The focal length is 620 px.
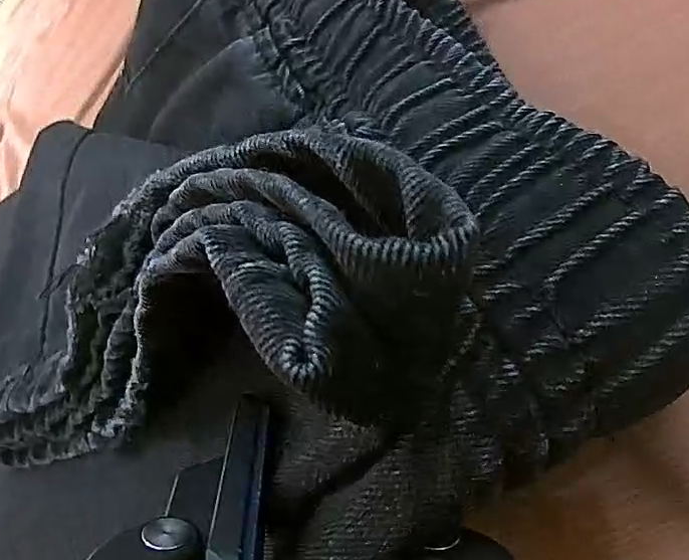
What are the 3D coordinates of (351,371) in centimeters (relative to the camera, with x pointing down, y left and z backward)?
(1.1, -0.1, -8.0)

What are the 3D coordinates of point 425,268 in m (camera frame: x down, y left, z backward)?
(-0.001, -0.010, -0.079)

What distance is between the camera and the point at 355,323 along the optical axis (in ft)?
0.26

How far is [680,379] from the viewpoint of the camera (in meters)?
0.09

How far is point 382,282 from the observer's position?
0.08 metres

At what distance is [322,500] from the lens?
88 millimetres

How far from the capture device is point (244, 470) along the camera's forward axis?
0.09 metres

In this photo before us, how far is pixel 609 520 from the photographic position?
0.398 feet

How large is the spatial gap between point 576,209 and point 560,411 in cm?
3.1

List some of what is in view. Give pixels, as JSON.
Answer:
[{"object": "waistband", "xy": [507, 143]}]

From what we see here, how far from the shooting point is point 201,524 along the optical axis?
79 millimetres

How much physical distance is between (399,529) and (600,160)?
0.219 ft

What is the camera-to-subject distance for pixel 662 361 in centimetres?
8.6

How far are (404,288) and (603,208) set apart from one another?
0.128ft

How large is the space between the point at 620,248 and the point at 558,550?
0.232ft
